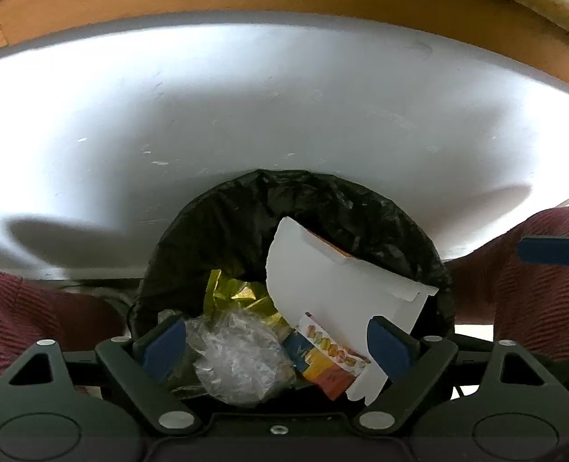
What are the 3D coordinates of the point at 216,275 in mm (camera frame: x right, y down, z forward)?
(-77, 50, 378)

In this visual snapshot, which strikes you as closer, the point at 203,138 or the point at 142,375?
the point at 142,375

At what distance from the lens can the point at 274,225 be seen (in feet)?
1.23

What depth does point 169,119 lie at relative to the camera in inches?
9.09

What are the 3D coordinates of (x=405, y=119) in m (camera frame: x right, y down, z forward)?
(0.097, -0.091, 0.255)

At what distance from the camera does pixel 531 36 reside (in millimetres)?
134

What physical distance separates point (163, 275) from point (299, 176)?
0.505 ft

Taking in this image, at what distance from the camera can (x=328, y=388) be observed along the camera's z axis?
32.5cm

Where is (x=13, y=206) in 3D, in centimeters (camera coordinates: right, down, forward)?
(-31.0, -3.1, 30.2)

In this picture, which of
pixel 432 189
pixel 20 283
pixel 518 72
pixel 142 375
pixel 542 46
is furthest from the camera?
pixel 432 189

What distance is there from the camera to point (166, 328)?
0.12 meters

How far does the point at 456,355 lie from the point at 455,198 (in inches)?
14.32

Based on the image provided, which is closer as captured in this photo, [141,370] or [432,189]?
[141,370]

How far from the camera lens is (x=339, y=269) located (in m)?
0.38

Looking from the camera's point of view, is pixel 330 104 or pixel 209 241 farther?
pixel 209 241

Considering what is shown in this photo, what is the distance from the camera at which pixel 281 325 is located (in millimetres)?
367

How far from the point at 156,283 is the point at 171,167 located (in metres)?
0.10

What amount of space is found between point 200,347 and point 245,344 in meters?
0.05

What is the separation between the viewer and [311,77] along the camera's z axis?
207 millimetres

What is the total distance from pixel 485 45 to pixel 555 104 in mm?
154

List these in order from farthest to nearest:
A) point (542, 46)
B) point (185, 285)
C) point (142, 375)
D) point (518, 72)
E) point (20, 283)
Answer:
point (185, 285), point (20, 283), point (518, 72), point (542, 46), point (142, 375)

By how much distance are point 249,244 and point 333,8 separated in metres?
0.27

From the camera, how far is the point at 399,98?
0.23 meters
